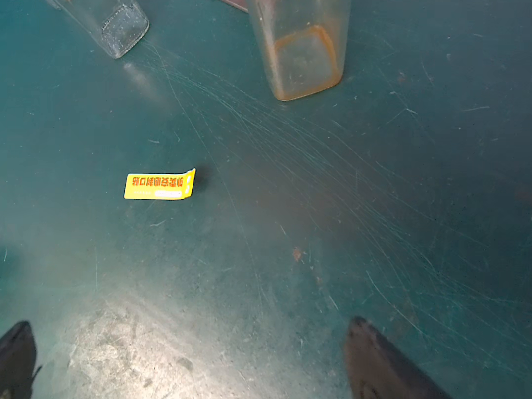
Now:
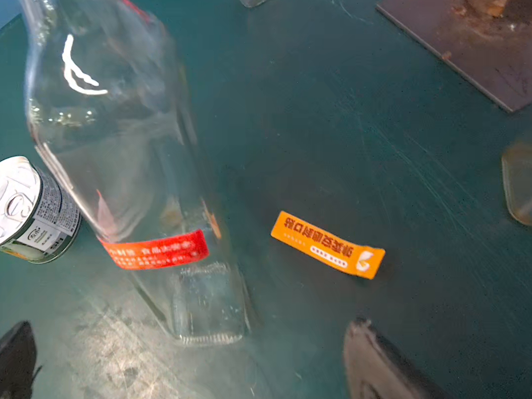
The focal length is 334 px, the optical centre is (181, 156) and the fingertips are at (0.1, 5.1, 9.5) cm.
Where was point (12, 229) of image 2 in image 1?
out of view
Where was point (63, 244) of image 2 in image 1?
out of view
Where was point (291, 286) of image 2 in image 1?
[149, 230]
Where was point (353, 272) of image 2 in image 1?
[184, 196]
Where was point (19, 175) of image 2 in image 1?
out of view
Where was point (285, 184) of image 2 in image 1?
[126, 151]
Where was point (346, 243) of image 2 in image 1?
[177, 176]
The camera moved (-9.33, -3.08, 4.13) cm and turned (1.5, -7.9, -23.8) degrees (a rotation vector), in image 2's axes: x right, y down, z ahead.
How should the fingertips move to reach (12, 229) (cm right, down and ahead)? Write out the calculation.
Match in image 1: out of view, so can't triangulate
Estimated depth ~ 28.1 cm
Right of the camera ~ -14.2 cm
Down from the camera ~ 5.8 cm
Offset = (right, down, depth) - fingertips = (-14.2, 5.8, 28.1) - (0.1, 5.1, 9.5) = (-14.3, 0.7, 18.6) cm
Would the fingertips close on that exact spot? no
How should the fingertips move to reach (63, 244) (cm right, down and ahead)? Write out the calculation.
Match in image 1: out of view, so can't triangulate
Estimated depth ~ 32.0 cm
Right of the camera ~ -11.4 cm
Down from the camera ~ 7.9 cm
Offset = (right, down, depth) - fingertips = (-11.4, 7.9, 32.0) - (0.1, 5.1, 9.5) = (-11.5, 2.8, 22.5) cm
Would the fingertips close on that exact spot? no
